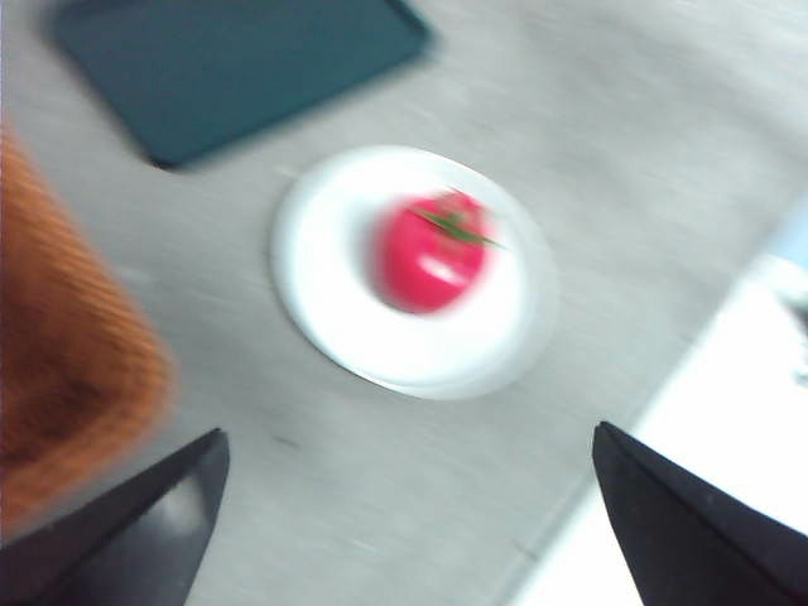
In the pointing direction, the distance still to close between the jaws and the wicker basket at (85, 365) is 0.153 m.
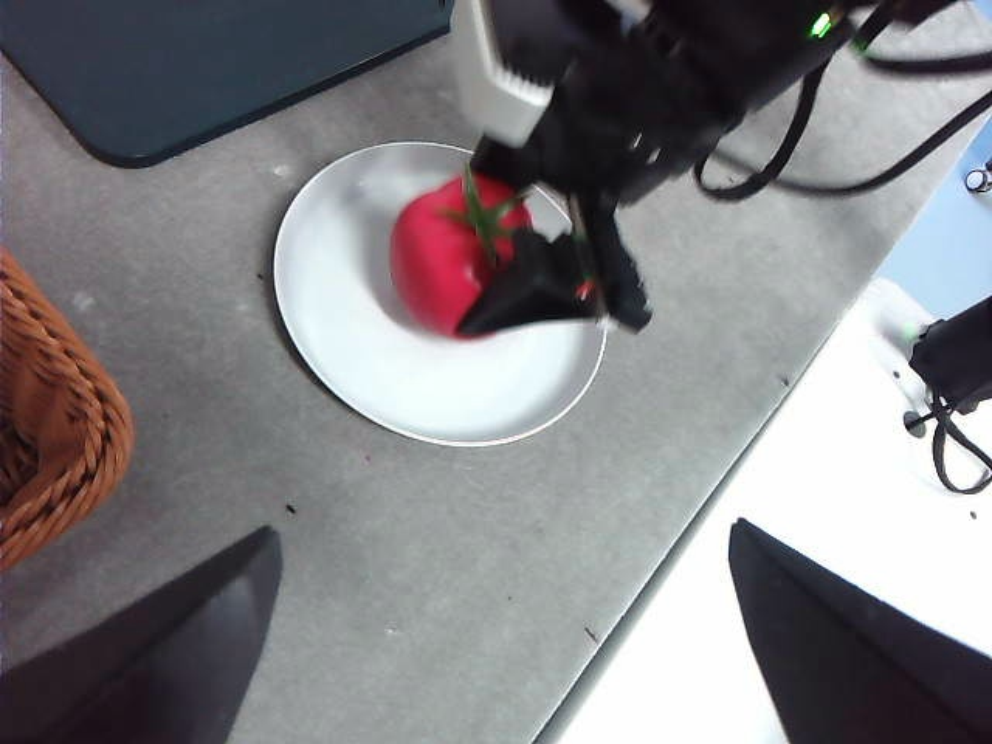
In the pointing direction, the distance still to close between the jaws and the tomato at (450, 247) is 0.228 m.
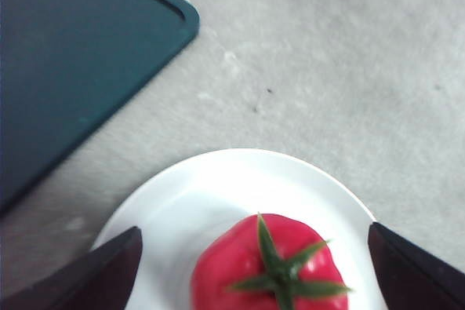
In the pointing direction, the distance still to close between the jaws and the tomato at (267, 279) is 0.023 m.
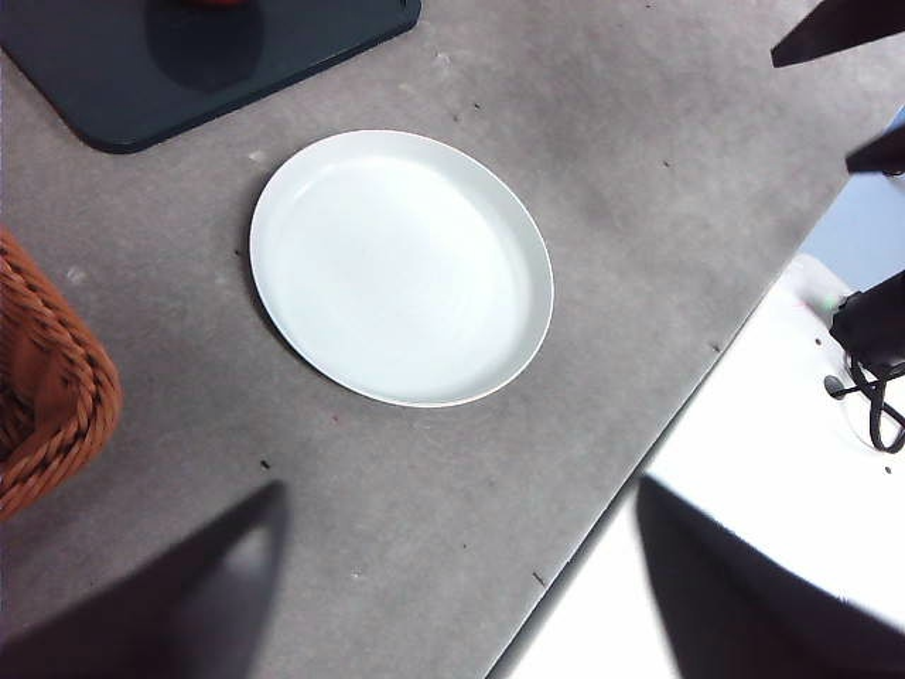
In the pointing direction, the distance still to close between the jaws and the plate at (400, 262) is 0.284 m.
